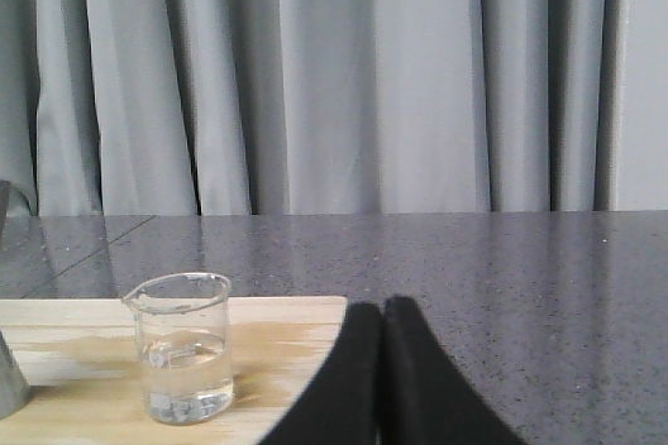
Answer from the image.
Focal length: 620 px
> For the fingers to point straight at the jigger, how much horizontal and vertical travel is needed? Give it in millimeters. Roughly is fine.
Left 193 millimeters; down 138 millimeters.
> Could you estimate how far the jigger is from the camera? Give it in millimeters. Roughly is fine.
Around 314 millimeters.
